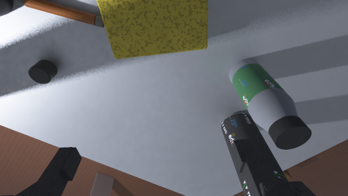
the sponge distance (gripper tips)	0.121 metres
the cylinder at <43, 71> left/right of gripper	Left
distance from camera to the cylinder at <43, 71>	0.212 metres
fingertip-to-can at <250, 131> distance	0.183 metres
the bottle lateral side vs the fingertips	Right
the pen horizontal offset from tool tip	0.095 metres left
